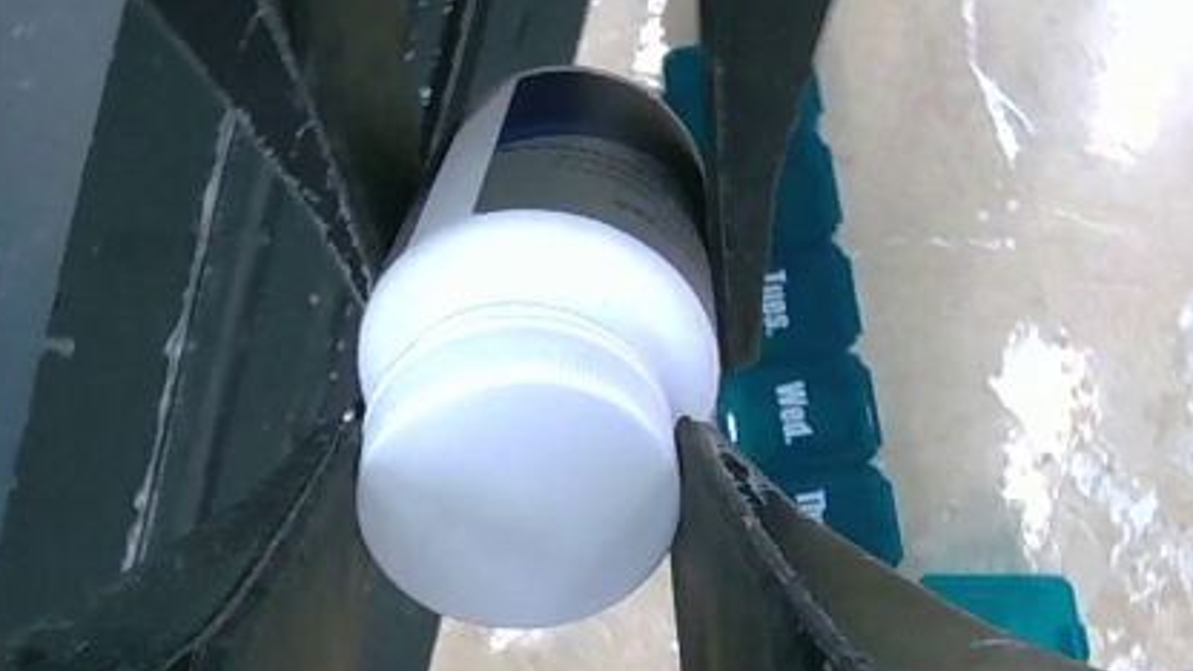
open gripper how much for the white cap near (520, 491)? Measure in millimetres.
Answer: 37
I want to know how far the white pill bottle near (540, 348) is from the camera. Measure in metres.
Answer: 0.13
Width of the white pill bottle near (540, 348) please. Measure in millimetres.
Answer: 48
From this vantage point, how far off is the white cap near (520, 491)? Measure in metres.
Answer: 0.13
